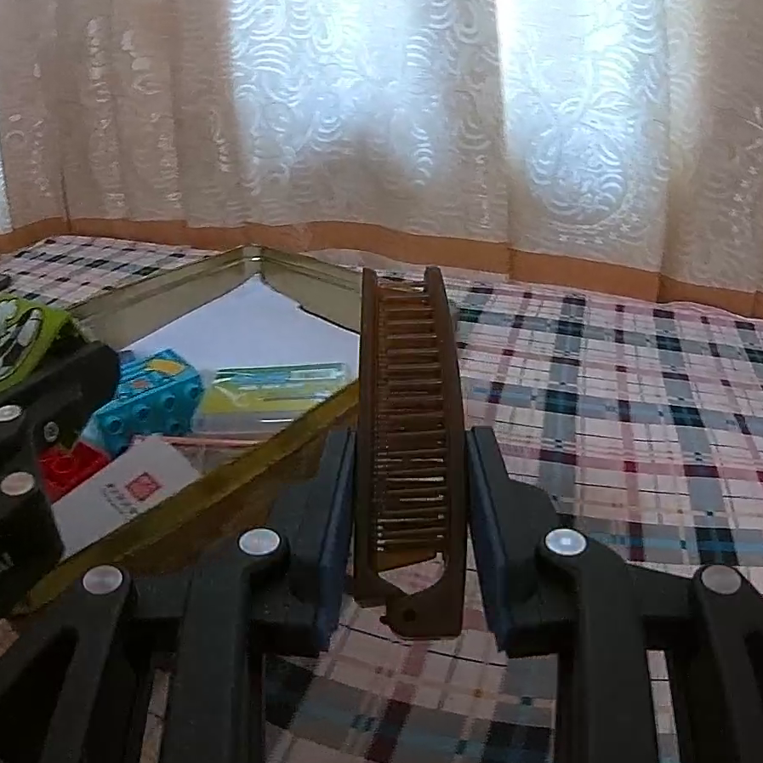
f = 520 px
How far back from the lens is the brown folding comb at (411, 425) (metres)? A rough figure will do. 0.12
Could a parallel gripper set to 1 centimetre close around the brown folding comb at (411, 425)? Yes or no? no
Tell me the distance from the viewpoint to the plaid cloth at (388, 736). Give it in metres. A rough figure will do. 0.13
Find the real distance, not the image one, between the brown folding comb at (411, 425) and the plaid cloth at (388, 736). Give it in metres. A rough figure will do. 0.11
